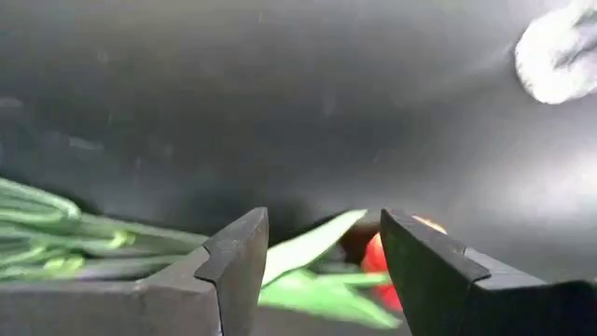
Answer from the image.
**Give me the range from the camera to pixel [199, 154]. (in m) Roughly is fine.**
0.14

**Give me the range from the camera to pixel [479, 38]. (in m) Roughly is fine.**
0.20

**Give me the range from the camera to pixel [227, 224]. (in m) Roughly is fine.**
0.14

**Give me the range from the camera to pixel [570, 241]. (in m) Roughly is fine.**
0.20

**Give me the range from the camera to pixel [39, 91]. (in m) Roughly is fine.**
0.13

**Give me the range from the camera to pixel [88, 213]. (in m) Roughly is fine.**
0.13

